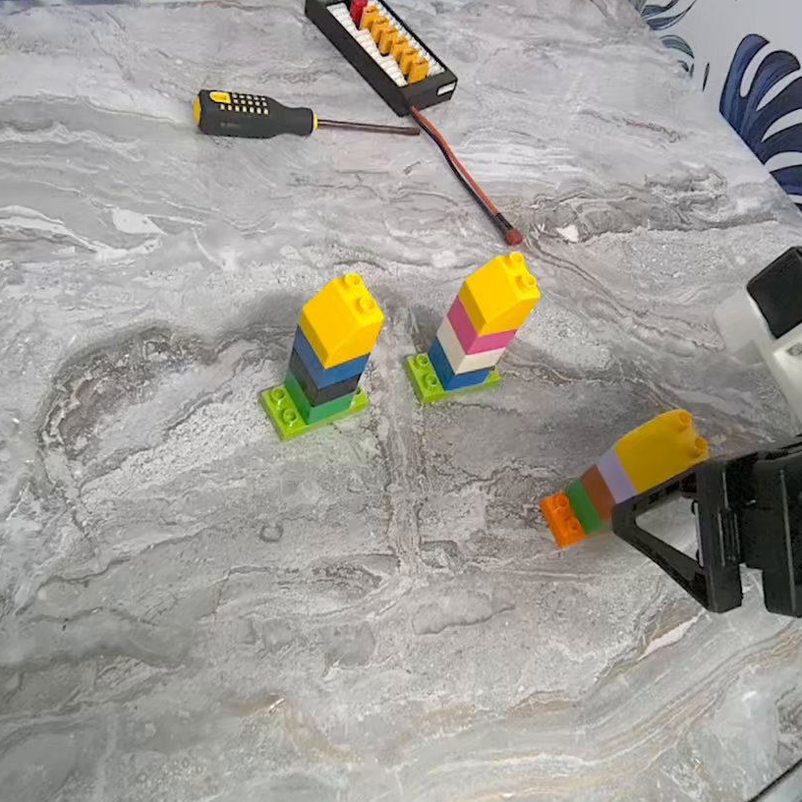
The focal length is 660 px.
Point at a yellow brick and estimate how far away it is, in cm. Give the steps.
Location: (344, 316)
Edge pixels: (309, 341), (377, 303)
Size in the image = sqrt((377 - 309)**2 + (341 - 303)**2) = 78 px
Actual size ~ 4.2 cm
Distance from the camera = focal length * actual size / size in the image = 660 * 4.2 / 78 = 35.5 cm
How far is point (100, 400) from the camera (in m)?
0.395
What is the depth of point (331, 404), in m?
0.407
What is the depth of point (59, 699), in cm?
32.3
